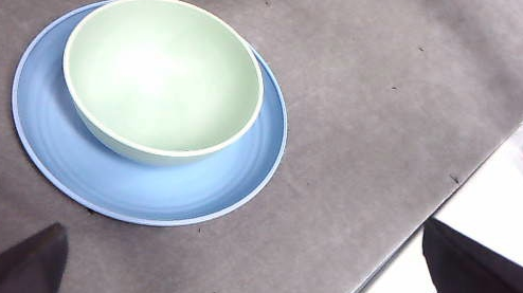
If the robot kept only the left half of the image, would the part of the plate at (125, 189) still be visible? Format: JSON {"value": "yes"}
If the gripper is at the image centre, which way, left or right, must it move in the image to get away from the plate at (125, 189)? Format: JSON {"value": "right"}
